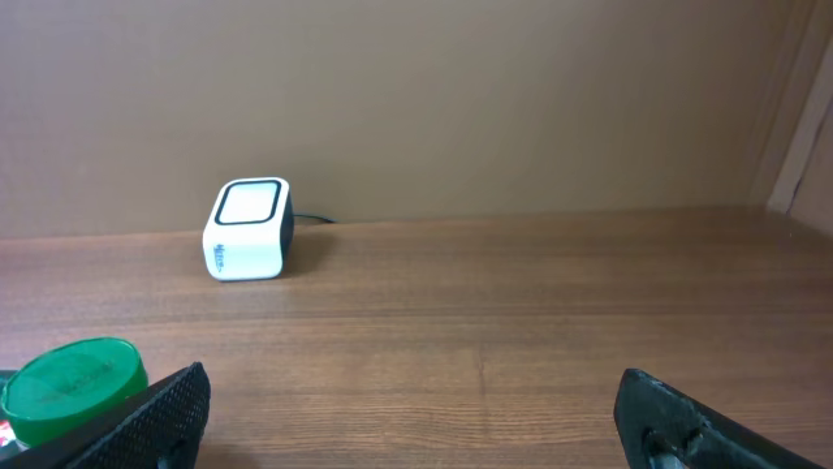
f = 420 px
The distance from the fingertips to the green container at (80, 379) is 253 mm.
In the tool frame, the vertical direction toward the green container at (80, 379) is down.
